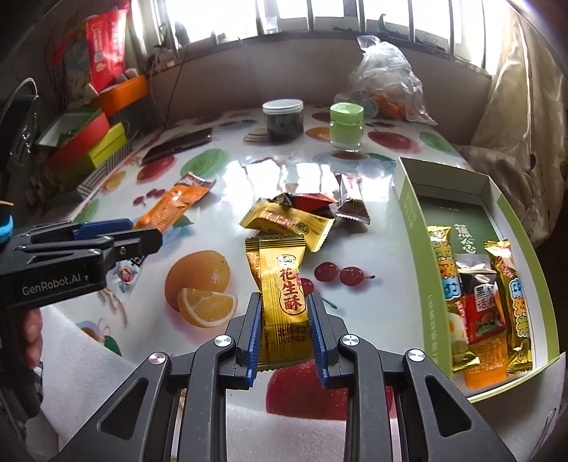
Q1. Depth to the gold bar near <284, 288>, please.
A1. 4.5 in.

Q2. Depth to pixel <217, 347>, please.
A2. 2.9 in.

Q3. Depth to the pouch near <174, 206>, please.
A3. 6.8 in.

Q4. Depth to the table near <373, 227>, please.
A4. 7.8 in.

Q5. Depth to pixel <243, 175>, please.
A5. 11.0 in.

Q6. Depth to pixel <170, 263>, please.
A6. 7.6 in.

